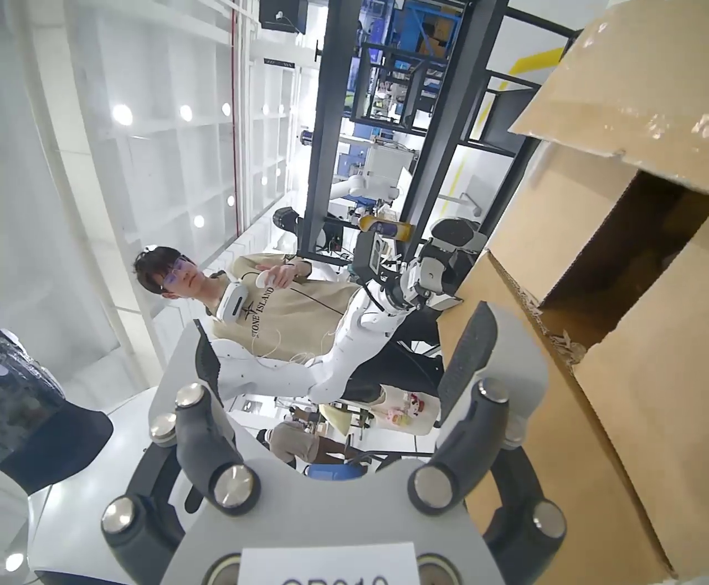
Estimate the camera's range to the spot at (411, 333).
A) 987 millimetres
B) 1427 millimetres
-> A) 987 millimetres
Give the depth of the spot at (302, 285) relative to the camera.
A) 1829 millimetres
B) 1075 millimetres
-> B) 1075 millimetres
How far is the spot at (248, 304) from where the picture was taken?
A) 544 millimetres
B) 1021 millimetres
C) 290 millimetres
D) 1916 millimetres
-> B) 1021 millimetres
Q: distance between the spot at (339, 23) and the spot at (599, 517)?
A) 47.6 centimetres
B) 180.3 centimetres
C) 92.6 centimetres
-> C) 92.6 centimetres
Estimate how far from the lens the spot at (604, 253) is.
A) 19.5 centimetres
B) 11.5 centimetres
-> A) 19.5 centimetres
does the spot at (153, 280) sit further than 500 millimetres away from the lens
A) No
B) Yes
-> B) Yes
